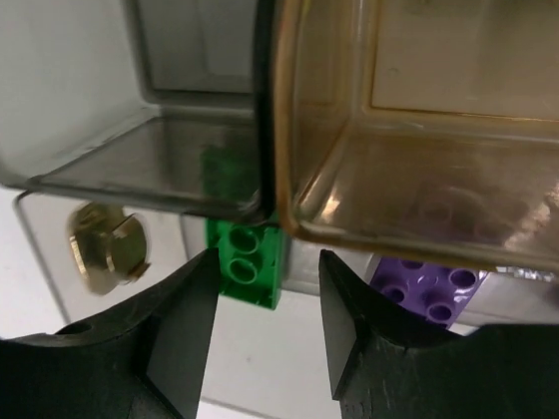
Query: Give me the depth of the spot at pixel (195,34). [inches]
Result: Around 5.4 in
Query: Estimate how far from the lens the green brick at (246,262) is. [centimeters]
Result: Around 15.9 cm
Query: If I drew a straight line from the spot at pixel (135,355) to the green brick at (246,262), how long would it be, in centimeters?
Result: Around 9.1 cm
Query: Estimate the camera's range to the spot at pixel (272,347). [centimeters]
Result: Around 20.2 cm
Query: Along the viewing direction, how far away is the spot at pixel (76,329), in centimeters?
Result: Around 7.4 cm
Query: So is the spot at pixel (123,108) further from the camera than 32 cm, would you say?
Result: No
